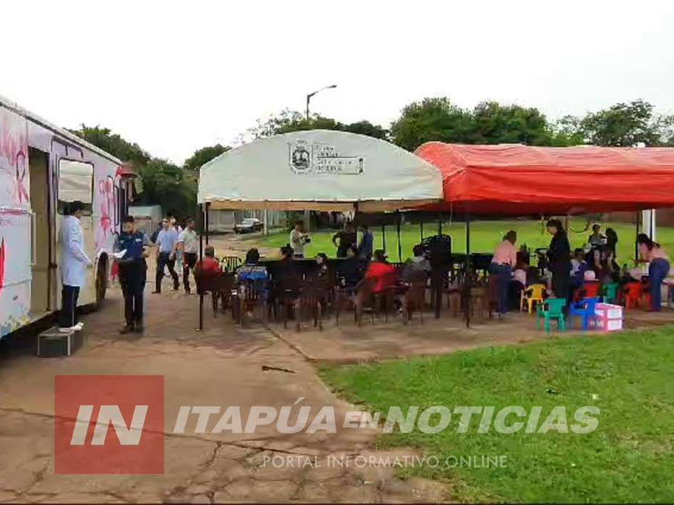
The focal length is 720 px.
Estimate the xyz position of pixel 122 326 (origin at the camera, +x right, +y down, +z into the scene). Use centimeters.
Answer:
(-322, 111, 1083)

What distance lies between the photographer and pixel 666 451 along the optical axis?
4.97m

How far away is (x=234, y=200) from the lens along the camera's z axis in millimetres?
10403

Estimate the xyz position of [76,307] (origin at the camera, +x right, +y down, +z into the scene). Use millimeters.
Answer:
(-3470, 737, 9610)

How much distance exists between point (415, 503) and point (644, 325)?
24.4ft

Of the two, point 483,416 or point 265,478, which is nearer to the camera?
point 265,478

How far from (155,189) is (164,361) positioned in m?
44.5

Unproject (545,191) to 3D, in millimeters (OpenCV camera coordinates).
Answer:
(2958, -866, 10299)

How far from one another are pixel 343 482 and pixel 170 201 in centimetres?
4892

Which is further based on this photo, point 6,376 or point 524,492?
point 6,376

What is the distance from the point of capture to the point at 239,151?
1030cm

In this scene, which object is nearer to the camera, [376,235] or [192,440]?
[192,440]

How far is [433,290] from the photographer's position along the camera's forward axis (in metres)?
12.1

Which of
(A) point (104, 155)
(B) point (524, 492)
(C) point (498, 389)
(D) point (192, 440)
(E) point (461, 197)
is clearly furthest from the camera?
(A) point (104, 155)

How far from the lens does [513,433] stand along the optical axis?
537 cm

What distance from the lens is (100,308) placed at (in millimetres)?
13076

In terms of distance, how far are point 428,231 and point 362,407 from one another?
3632cm

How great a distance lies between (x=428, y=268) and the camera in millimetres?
11787

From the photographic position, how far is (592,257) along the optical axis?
44.5 feet

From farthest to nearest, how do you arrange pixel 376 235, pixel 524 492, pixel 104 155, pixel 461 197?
pixel 376 235, pixel 104 155, pixel 461 197, pixel 524 492

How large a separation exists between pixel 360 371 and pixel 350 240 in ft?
27.5

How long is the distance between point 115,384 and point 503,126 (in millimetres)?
52784

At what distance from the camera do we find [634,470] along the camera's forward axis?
4624 millimetres
